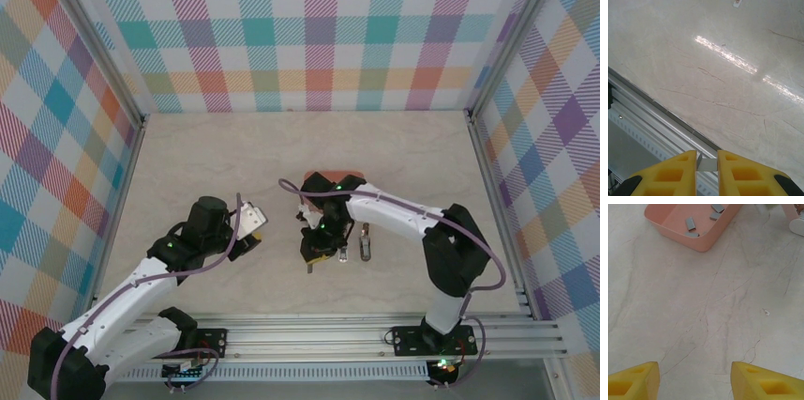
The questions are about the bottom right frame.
How far back from the surface at [754, 357] is the spare staples at [691, 223] along the optical axis?
A. 8.4 centimeters
B. 14.5 centimeters
C. 25.0 centimeters
D. 43.0 centimeters

A

Range to the surface at [721, 254]?
A. 27.8 centimeters
B. 15.7 centimeters

A

How long would a straight line from the spare staples at [691, 223] to the coral-pink tray at [673, 220] be?
A. 20.1 centimeters
B. 9.3 centimeters
C. 4.3 centimeters
D. 43.2 centimeters

C

What depth would a depth sensor at the camera report for the surface at [652, 373]?
A. 15.7 centimeters
B. 65.9 centimeters
C. 7.7 centimeters
D. 32.2 centimeters

C

Is the surface at [729, 360] at a shallower depth than the coral-pink tray at [673, 220]?
A. Yes
B. No

A

I need the actual distance from the surface at [652, 373] to the surface at [721, 254], not the on-screen one.
A. 23.3 centimeters
B. 6.9 centimeters
C. 12.7 centimeters

A

Let me know the depth of the surface at [627, 301].
A. 61.9 centimeters
B. 42.0 centimeters
C. 28.5 centimeters

C

